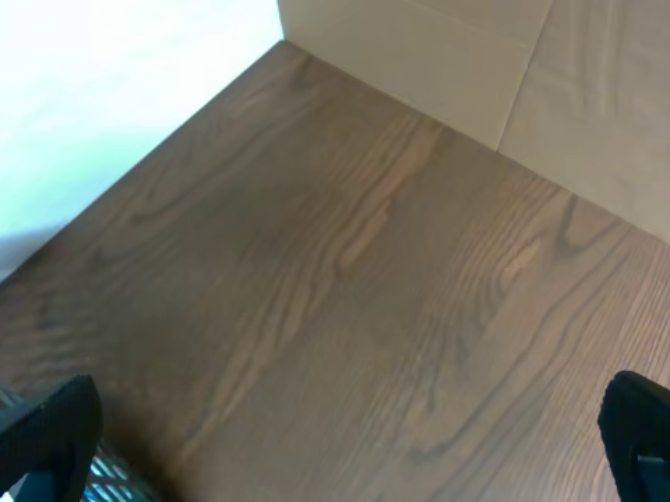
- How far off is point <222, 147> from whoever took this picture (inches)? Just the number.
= 26.9
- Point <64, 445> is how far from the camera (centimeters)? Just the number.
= 8.6
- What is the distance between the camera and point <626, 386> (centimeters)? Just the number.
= 8.4
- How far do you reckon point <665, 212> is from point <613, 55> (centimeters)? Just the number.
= 21.5
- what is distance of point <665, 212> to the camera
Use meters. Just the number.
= 0.524
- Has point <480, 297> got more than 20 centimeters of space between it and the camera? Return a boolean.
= true
